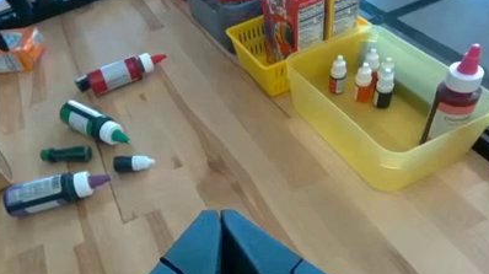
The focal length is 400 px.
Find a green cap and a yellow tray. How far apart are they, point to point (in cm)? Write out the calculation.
Green cap: pixel (121, 137), depth ≈ 49.1 cm
Yellow tray: pixel (369, 143), depth ≈ 36.0 cm
Offset in the image plane ≈ 24.7 cm
Depth offset = 49.1 - 36.0 = 13.1 cm
Straight-line distance = √(offset in the image plane² + depth offset²) = √(24.7² + 13.1²) = 28.0 cm
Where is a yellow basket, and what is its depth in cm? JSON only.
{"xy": [246, 35], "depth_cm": 54.3}
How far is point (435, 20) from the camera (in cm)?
197.0
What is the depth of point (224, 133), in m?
0.489
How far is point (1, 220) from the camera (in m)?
0.461
